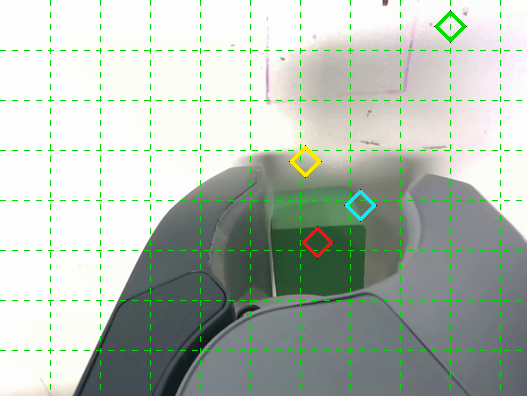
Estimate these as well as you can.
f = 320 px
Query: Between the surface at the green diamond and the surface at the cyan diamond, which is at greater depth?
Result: the surface at the cyan diamond
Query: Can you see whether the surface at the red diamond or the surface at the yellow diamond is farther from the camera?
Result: the surface at the yellow diamond
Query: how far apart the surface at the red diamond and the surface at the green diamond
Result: 10.6 cm
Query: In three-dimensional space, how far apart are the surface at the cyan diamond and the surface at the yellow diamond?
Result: 3.9 cm
